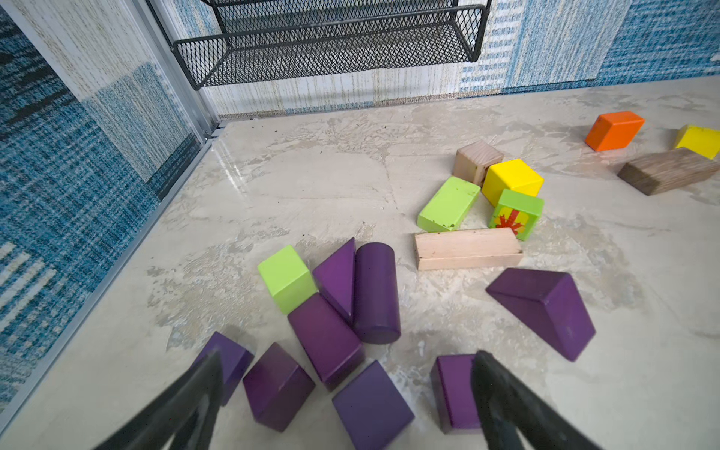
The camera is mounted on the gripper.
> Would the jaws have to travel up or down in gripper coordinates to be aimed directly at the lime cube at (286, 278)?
down
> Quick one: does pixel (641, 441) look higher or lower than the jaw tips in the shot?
Lower
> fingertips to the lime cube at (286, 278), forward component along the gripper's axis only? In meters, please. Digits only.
0.077
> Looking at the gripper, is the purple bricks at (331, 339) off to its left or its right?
left
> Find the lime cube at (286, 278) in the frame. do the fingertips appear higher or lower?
Lower
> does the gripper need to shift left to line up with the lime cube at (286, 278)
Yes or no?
Yes
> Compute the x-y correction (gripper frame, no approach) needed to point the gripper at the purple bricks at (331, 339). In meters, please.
left by 0.010, then down by 0.044
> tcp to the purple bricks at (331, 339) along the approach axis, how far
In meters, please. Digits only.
0.045
